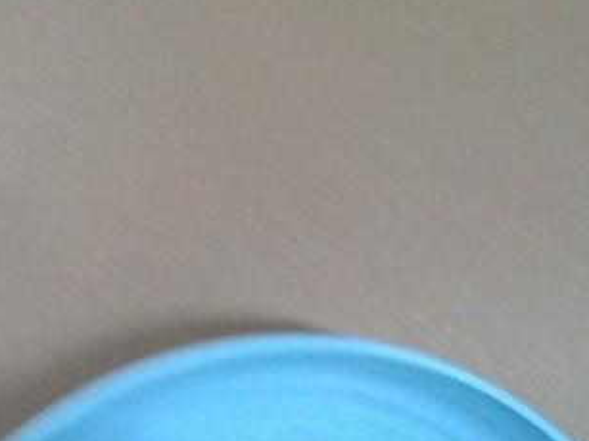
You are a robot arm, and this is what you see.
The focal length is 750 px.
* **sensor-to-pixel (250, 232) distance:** 193 millimeters.
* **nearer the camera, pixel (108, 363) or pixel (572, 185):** Pixel (108, 363).
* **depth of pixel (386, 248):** 201 millimeters.
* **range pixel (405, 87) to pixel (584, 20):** 56 millimeters.
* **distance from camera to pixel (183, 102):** 193 millimeters.
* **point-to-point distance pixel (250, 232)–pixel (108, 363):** 49 millimeters.
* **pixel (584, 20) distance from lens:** 222 millimeters.
